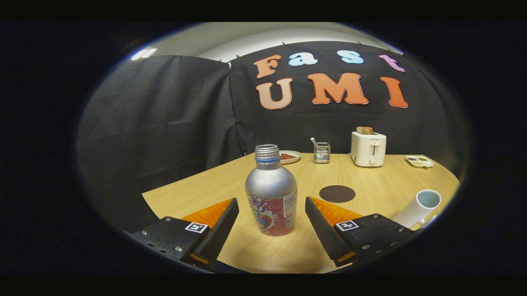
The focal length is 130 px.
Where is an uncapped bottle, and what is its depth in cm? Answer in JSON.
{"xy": [271, 193], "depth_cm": 15.8}
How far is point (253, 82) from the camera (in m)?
1.006
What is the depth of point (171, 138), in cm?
86.0
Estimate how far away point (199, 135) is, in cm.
103.3
